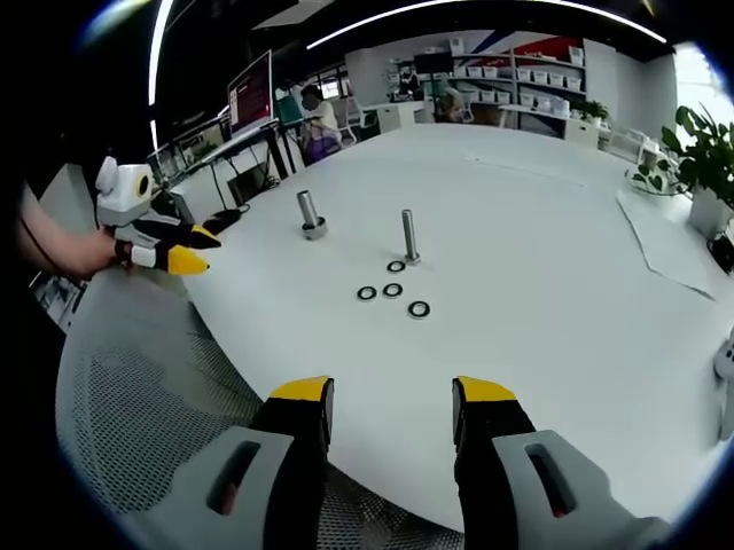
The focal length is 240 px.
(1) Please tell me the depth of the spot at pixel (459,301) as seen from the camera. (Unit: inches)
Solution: 8.3 in
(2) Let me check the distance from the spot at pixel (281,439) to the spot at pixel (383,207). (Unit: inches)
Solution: 13.6 in
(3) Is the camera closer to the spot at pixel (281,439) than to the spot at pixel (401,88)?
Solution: yep
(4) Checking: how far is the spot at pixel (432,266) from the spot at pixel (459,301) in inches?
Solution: 2.1 in
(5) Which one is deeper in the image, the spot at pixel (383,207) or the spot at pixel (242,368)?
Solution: the spot at pixel (383,207)
